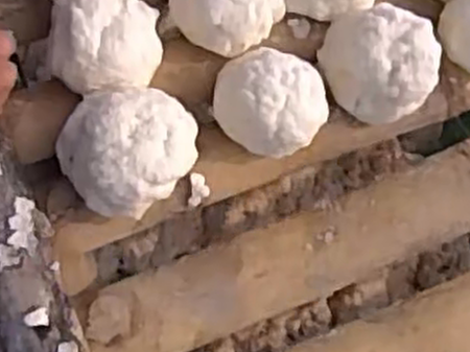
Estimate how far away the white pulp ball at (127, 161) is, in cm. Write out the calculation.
Endpoints: (55, 153), (197, 153)
Real size ~ 8.9 cm
Size in pixels = 197 - 55 = 142 px
Focal length ~ 820 px
Depth = focal length * real size / size in pixels = 820 * 8.9 / 142 = 51.4 cm
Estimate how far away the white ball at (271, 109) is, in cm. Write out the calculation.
Endpoints: (212, 103), (328, 103)
Real size ~ 7.5 cm
Size in pixels = 328 - 212 = 116 px
Depth = focal length * real size / size in pixels = 820 * 7.5 / 116 = 53.0 cm
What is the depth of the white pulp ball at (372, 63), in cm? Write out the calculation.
Endpoints: (317, 59), (441, 59)
Real size ~ 8.4 cm
Size in pixels = 441 - 317 = 124 px
Depth = focal length * real size / size in pixels = 820 * 8.4 / 124 = 55.5 cm
